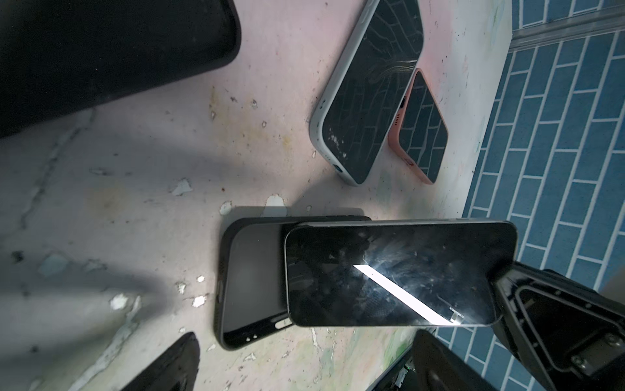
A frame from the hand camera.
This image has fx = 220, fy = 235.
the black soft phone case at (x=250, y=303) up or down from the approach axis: down
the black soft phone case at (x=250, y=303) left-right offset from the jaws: 1.3 inches left
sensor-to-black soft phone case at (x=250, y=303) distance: 5.5 inches
